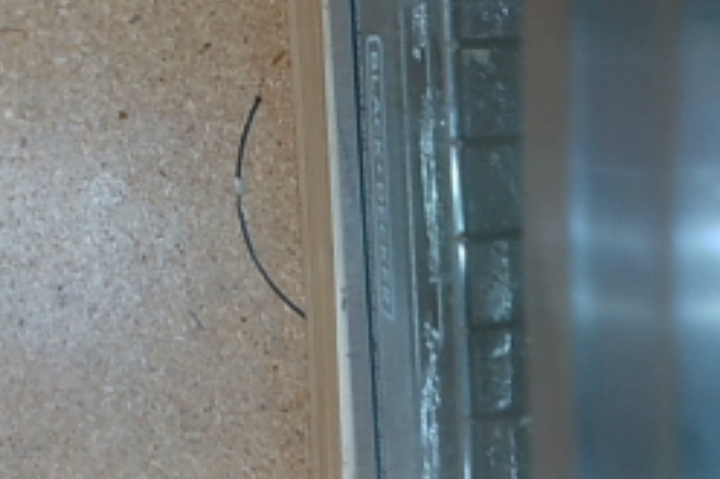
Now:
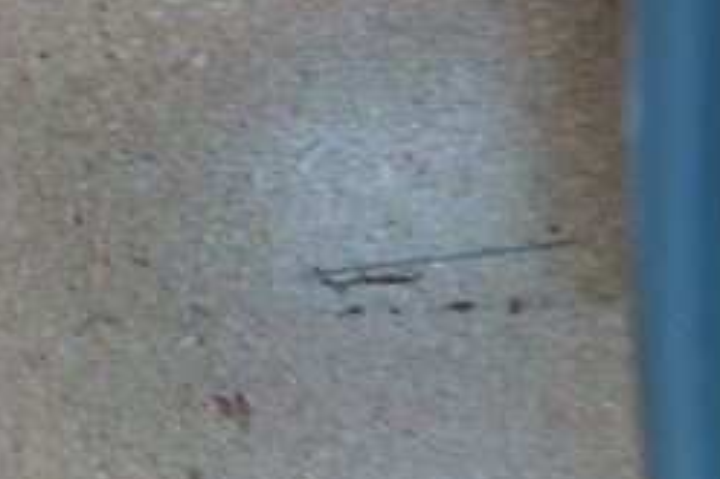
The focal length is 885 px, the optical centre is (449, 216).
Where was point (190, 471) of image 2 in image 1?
out of view
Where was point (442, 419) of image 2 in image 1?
out of view
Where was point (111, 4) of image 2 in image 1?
out of view
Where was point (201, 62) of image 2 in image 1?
out of view
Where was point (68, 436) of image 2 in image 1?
out of view
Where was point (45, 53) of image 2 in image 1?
out of view
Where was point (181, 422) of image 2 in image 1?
out of view
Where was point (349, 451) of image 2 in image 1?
out of view
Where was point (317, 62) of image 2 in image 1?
out of view
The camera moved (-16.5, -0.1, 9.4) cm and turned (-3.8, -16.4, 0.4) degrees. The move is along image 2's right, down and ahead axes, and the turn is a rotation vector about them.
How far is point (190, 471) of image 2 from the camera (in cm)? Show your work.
Match in image 1: out of view, so can't triangulate
Estimated depth ≈ 21.0 cm
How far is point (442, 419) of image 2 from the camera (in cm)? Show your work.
Match in image 1: out of view, so can't triangulate
Estimated depth ≈ 20.9 cm
